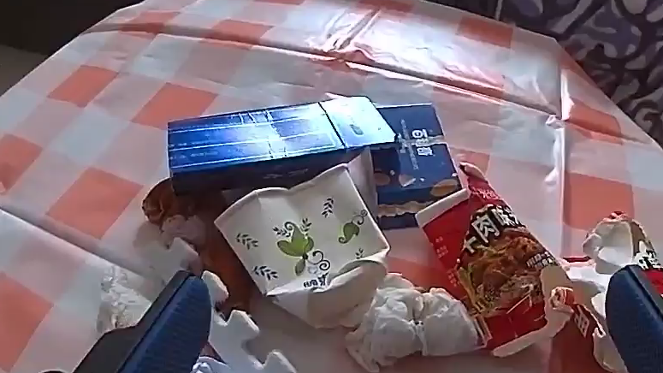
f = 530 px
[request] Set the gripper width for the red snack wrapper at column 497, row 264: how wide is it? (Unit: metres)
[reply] 0.052 m.
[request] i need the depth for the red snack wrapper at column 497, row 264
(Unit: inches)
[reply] 10.1 in.
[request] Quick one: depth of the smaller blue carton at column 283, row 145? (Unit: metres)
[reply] 0.313 m.
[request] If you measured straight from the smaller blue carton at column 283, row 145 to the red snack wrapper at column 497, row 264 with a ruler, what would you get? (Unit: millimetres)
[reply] 145 mm.
